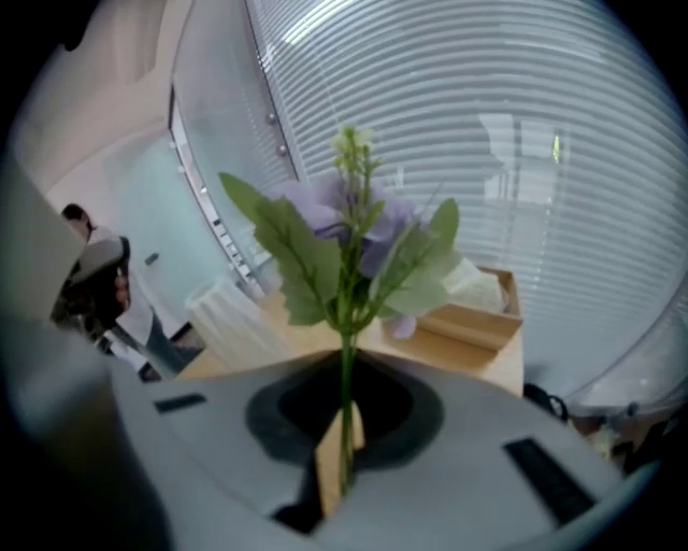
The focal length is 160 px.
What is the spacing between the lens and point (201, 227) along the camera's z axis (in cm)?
158.8

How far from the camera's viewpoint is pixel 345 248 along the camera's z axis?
0.286 ft

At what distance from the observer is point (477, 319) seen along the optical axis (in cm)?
18.8

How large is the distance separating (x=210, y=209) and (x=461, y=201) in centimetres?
257.8

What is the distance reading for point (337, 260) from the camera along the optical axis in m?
0.075

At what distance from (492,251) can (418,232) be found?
1.020ft

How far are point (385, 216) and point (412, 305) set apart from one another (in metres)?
0.050

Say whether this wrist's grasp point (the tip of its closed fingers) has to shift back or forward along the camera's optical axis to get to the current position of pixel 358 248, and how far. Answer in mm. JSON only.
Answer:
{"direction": "back", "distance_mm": 21}

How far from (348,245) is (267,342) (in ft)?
1.088

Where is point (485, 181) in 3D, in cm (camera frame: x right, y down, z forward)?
(23.3, -15.4, 20.3)

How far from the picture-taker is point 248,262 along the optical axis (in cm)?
127.0

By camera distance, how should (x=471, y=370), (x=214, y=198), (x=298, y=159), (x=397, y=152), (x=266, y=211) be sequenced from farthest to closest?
1. (x=214, y=198)
2. (x=298, y=159)
3. (x=397, y=152)
4. (x=471, y=370)
5. (x=266, y=211)

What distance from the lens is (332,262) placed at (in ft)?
0.248

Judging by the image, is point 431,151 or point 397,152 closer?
point 431,151

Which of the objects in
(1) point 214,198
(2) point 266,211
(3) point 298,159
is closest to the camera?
(2) point 266,211

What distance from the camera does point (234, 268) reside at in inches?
80.09

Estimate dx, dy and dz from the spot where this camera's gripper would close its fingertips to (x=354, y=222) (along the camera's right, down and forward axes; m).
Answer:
(0.011, -0.080, -0.022)

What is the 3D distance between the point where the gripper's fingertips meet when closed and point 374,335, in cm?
19.6

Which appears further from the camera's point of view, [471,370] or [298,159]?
[298,159]

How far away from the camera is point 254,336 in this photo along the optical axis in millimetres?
339

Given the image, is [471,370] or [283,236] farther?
[471,370]

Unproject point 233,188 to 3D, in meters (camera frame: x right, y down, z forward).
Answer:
(-0.060, -0.044, 0.070)

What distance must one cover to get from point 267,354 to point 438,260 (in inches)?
13.47

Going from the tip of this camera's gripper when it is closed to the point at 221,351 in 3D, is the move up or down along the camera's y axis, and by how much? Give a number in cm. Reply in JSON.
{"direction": "down", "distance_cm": 14.1}

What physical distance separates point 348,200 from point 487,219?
301 millimetres

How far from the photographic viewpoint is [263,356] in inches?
11.21

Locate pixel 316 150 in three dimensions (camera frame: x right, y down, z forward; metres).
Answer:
(-0.078, -0.313, 0.354)
